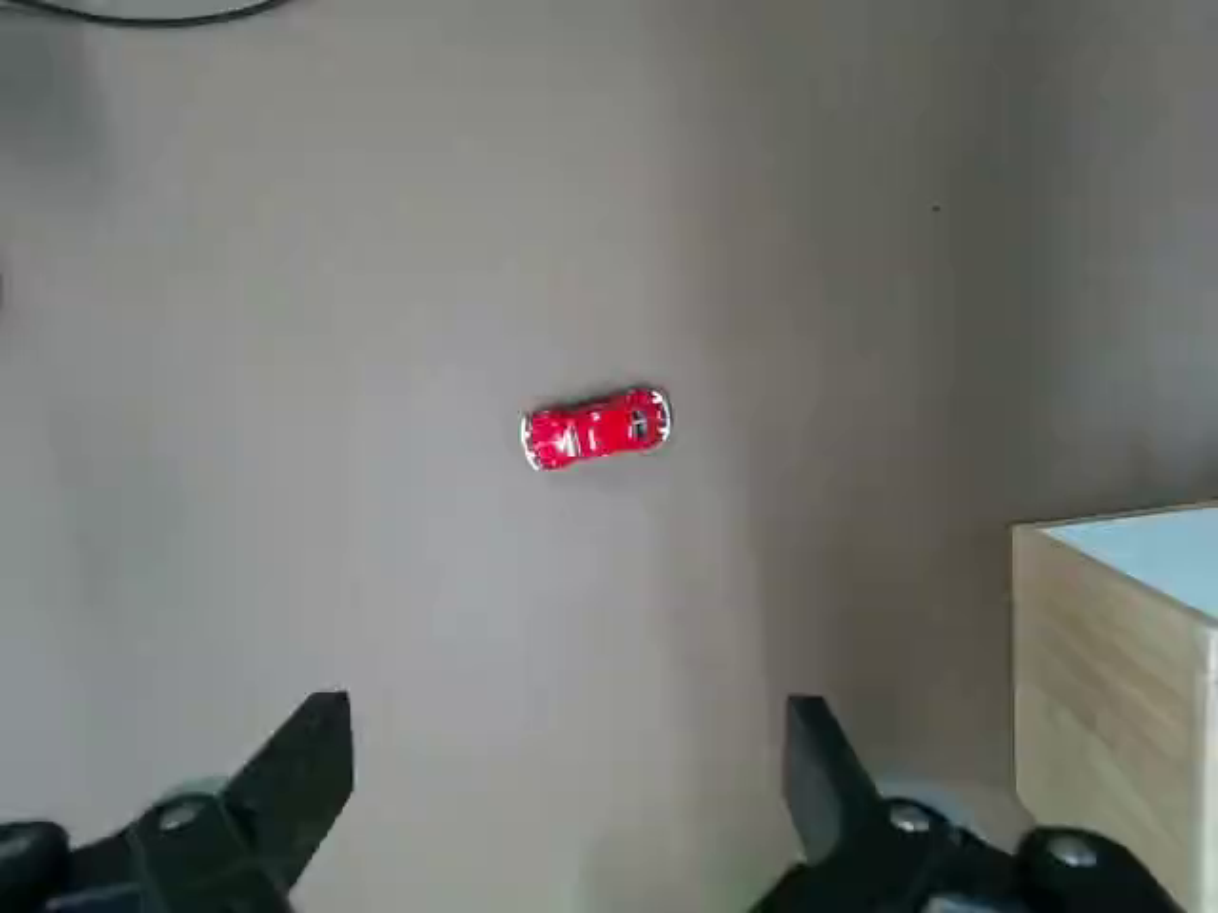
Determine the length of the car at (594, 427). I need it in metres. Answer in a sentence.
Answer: The real-world length of the car at (594, 427) comes to approximately 0.121 m.
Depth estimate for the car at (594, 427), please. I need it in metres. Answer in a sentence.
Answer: Seen from the camera, the car at (594, 427) lies at a depth of 0.578 m.
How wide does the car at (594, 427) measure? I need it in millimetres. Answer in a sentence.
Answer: To grasp the car at (594, 427), the gripper must open about 47 mm.
